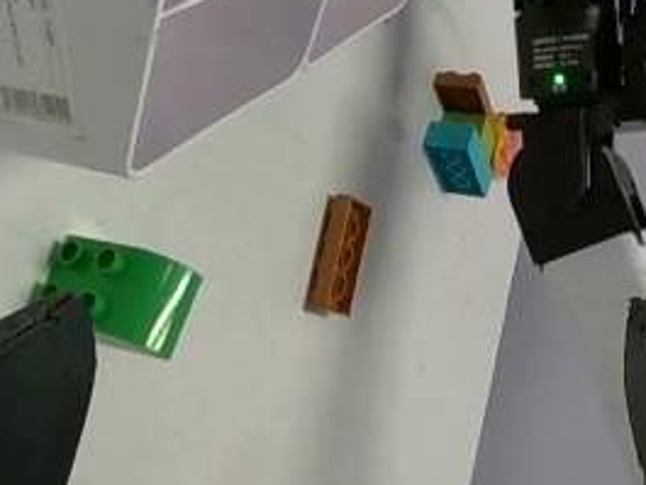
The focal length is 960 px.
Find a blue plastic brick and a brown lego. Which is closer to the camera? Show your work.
Blue plastic brick: at (452, 142), depth ≈ 63.2 cm
Brown lego: at (344, 227), depth ≈ 51.4 cm
Compare the depths: 51.4 < 63.2
Answer: brown lego
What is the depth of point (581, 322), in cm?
49.9
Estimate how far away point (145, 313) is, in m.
0.319
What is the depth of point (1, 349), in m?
0.116
